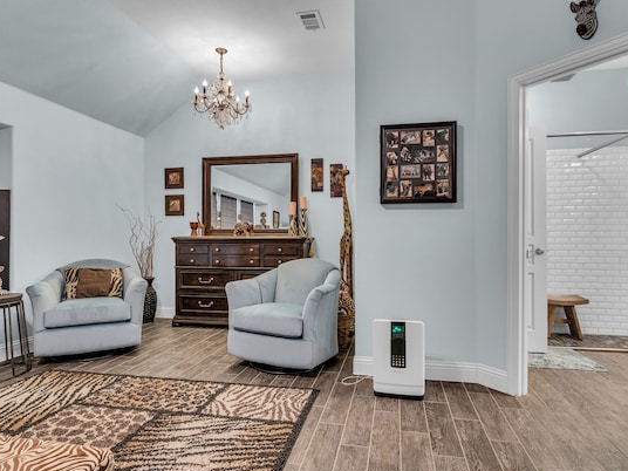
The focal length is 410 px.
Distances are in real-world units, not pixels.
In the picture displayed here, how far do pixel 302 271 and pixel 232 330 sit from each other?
854 millimetres

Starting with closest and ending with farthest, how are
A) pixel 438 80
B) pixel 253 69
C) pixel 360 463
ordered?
pixel 360 463
pixel 438 80
pixel 253 69

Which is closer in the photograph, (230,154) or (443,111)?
(443,111)

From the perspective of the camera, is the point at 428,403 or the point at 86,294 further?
the point at 86,294

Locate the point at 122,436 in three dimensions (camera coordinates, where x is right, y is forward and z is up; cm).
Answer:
(-103, 222, -108)

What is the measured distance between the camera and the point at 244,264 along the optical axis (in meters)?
4.86

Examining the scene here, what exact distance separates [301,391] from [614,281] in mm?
3596

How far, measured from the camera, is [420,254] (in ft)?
10.1

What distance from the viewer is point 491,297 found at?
2.89 metres

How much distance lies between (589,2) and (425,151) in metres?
1.27

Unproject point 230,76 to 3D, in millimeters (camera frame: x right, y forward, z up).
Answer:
(-1058, 5146, 2008)

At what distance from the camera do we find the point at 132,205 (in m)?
5.38

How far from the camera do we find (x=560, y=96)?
425cm

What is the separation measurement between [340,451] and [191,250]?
136 inches

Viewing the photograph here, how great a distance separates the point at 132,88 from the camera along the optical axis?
15.1ft

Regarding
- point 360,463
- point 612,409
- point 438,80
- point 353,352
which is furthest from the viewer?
point 353,352

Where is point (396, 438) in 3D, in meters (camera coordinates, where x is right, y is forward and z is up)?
(0.44, 2.20, -1.09)

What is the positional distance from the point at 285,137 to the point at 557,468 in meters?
4.29

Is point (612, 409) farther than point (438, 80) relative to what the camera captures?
No

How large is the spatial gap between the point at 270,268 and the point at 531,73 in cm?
322

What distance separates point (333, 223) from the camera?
5035 mm

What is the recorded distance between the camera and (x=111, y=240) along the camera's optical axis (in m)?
5.03

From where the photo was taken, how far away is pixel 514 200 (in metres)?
2.76
